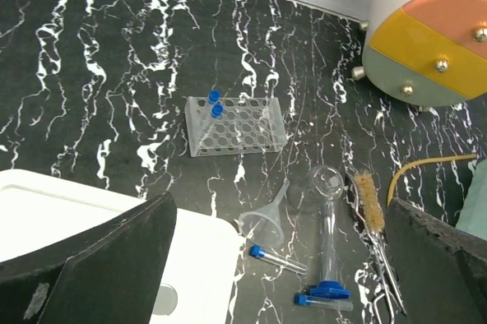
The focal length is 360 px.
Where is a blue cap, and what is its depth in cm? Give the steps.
Location: (329, 289)
Edge pixels: (310, 289), (346, 289)
Size in pixels = 346 − 310 = 36 px
Actual size ≈ 4.6 cm
Distance from the camera = focal length × actual size / size in pixels = 360 × 4.6 / 36 = 46.0 cm
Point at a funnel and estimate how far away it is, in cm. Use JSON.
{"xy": [264, 234], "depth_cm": 48.7}
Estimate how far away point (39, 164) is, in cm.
41.0
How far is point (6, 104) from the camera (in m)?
0.418
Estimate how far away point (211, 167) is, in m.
0.492
